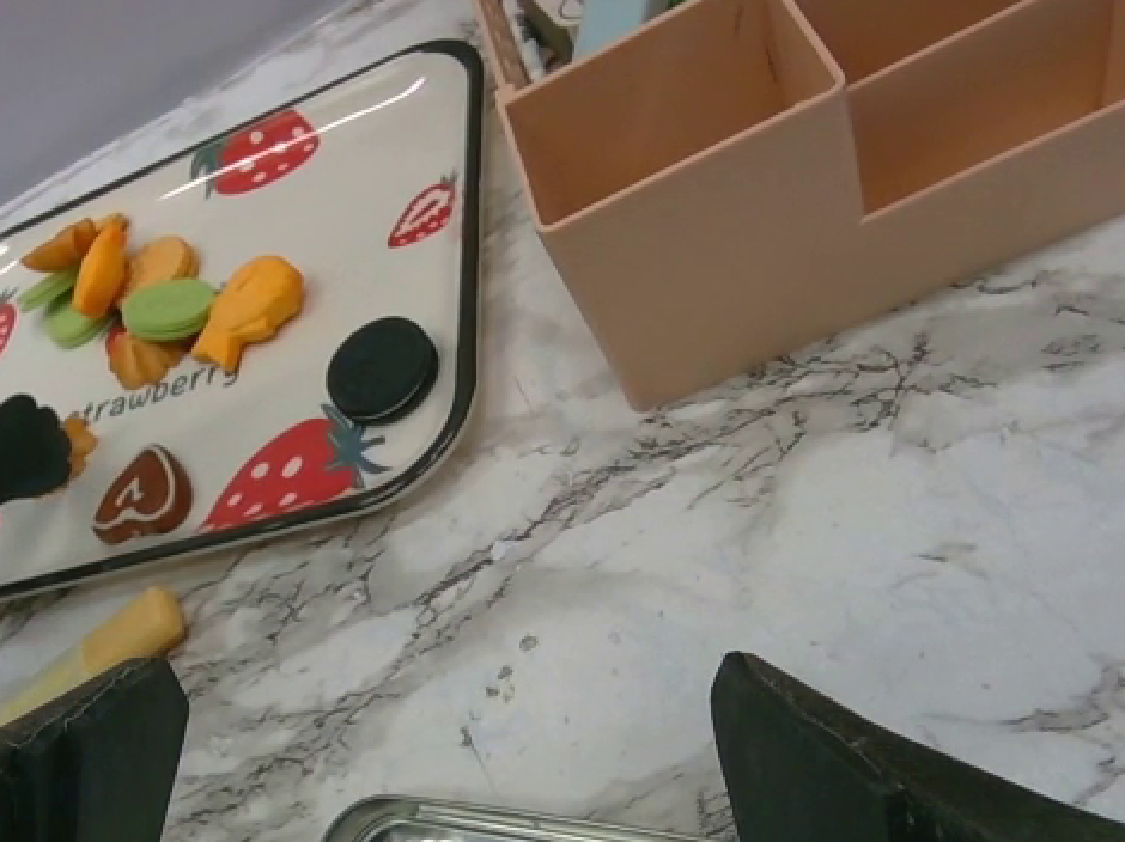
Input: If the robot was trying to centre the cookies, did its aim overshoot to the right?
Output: yes
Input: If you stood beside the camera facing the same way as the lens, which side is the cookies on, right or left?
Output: left
